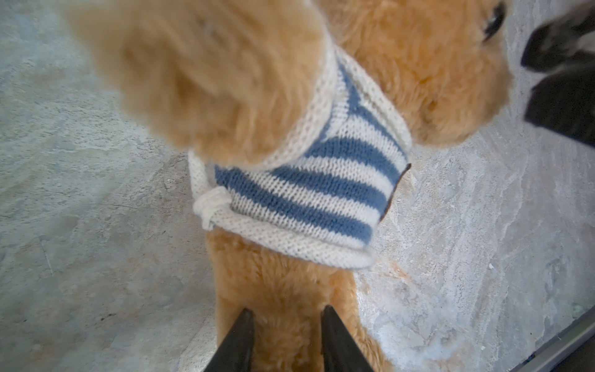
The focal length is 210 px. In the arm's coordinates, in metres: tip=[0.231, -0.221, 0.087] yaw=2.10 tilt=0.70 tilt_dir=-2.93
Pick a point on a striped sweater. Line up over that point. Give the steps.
Striped sweater: pixel (308, 204)
Going straight down, the gripper lands at: (285, 318)
Error right in the picture ≈ 0.005 m
Error up in the picture ≈ 0.046 m
Picture right, in the arm's axes = (cos(yaw), sin(yaw)) = (cos(2.10), sin(2.10)) = (-0.505, 0.863)
Picture up, in the arm's axes = (-sin(yaw), cos(yaw)) = (-0.863, -0.505)
Move = error right × picture right + error up × picture up = 0.005 × (-0.505, 0.863) + 0.046 × (-0.863, -0.505) = (-0.042, -0.019) m
Goal = tip + move = (0.231, -0.221) + (-0.042, -0.019) = (0.189, -0.240) m
Length of the move = √((-0.042)² + (-0.019)²) = 0.046 m
Lined up before moving (within 0.02 m)? 0.046 ≥ 0.02, so no
